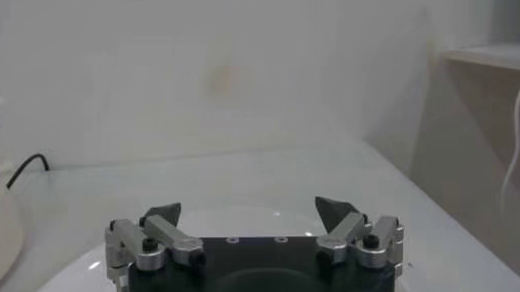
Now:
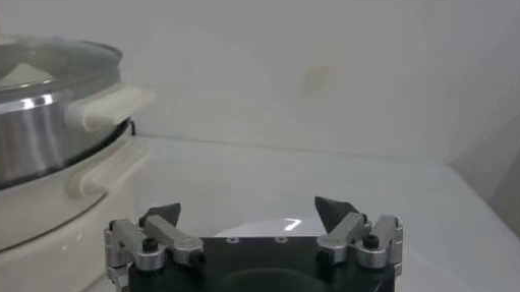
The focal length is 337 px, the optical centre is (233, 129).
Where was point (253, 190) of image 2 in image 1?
[163, 199]
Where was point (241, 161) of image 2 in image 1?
[155, 174]
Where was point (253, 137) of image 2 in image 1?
[169, 150]
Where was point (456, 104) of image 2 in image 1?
[354, 82]
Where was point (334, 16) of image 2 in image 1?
[219, 16]
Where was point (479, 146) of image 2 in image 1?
[386, 119]
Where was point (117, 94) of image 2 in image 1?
out of view
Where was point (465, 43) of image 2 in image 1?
[346, 23]
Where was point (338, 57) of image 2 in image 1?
[233, 55]
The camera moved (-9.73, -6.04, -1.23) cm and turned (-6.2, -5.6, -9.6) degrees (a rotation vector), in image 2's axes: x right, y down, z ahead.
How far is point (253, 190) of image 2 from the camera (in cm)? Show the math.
Match in image 1: (163, 199)
Lens distortion: small
With the camera's turn undone = (163, 199) rotated by (6.2, 5.6, 9.6) degrees = (190, 151)
Parallax in x = 190 − 253 = -63 px
Pixels from centre = 190 − 233 = -43 px
Depth = (focal length × move right − pixels from centre × move ahead) ÷ parallax = (337 × (-9.73) − (-43) × (-1.23)) ÷ (-63) = (-3279.01 − 52.89) ÷ (-63) = -3331.9 ÷ (-63) = 52.9 cm
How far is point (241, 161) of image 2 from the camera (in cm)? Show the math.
Match in image 1: (155, 174)
Lens distortion: small
With the camera's turn undone = (155, 174) rotated by (6.2, 5.6, 9.6) degrees = (186, 126)
Parallax in x = 186 − 241 = -55 px
Pixels from centre = 186 − 233 = -47 px
Depth = (focal length × move right − pixels from centre × move ahead) ÷ parallax = (337 × (-9.73) − (-47) × (-1.23)) ÷ (-55) = (-3279.01 − 57.81) ÷ (-55) = -3336.82 ÷ (-55) = 60.7 cm
